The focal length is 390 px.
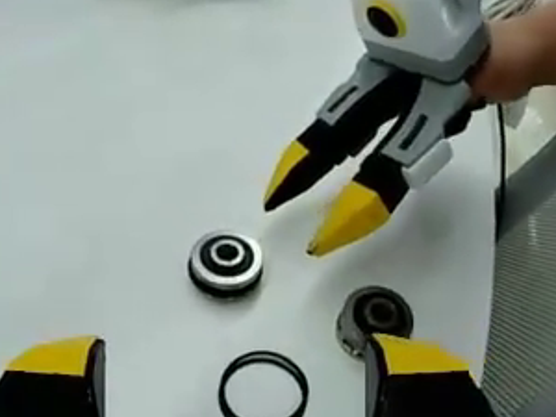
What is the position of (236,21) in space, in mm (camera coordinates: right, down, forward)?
(-68, -311, 600)

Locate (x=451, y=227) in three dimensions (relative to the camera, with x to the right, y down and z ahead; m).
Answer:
(0.139, 0.018, 0.294)

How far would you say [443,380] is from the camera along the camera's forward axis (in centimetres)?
8.5

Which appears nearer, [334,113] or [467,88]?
[467,88]

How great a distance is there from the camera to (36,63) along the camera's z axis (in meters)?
0.414

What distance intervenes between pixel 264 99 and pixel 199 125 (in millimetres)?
88

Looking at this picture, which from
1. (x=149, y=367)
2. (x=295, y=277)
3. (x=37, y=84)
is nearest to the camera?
(x=149, y=367)

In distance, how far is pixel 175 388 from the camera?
177 millimetres

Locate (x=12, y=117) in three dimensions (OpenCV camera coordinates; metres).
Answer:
(-0.268, -0.085, 0.322)

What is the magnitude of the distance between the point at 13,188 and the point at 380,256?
27.8 cm

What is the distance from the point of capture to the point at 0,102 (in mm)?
340

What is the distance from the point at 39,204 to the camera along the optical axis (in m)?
0.248

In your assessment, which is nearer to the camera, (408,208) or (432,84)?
(432,84)

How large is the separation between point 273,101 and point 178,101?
99mm

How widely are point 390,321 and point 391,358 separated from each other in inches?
4.29

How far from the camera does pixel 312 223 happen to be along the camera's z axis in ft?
0.910

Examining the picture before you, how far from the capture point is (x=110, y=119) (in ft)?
1.116

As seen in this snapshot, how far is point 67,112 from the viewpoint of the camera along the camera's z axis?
339 mm

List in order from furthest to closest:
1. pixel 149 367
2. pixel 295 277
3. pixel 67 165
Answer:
pixel 67 165, pixel 295 277, pixel 149 367

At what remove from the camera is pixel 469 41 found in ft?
0.621

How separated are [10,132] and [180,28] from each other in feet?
1.110

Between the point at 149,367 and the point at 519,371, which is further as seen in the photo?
the point at 519,371

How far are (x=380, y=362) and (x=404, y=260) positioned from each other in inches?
6.82
